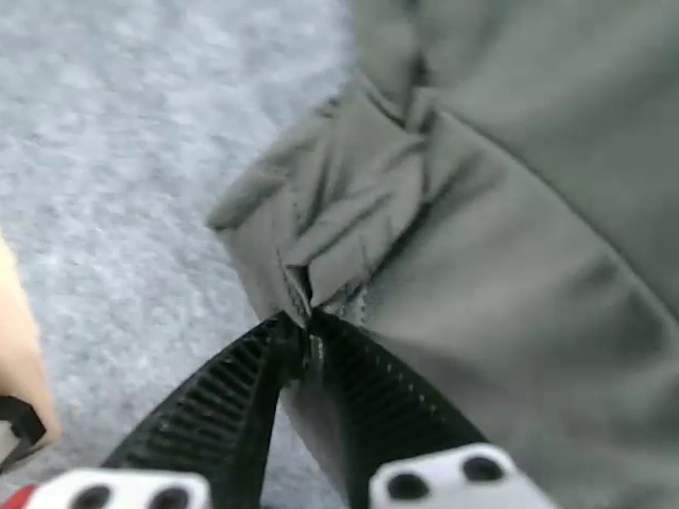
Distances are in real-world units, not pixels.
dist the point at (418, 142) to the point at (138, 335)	0.095 meters
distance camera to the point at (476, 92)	0.093 meters
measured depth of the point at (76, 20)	0.097 meters
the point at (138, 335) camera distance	0.138 meters
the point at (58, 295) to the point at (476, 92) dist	0.121 meters
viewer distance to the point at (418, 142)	0.098 meters
